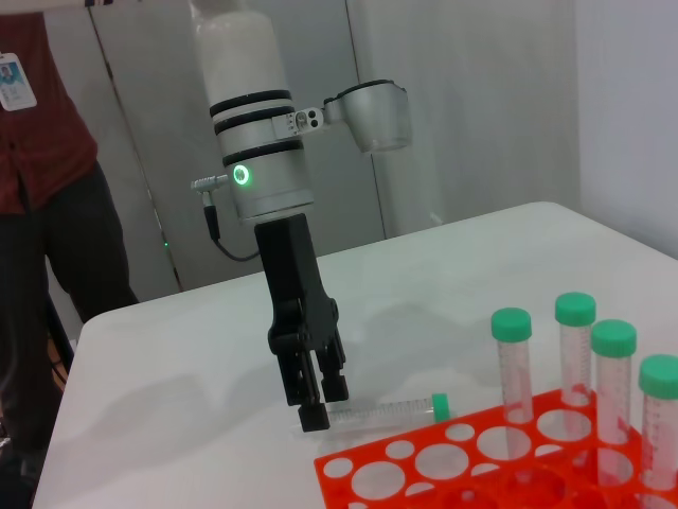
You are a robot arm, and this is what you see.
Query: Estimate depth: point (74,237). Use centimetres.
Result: 120.4 cm
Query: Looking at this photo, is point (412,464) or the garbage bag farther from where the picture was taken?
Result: The camera can't see the garbage bag from here.
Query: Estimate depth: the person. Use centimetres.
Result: 117.9 cm
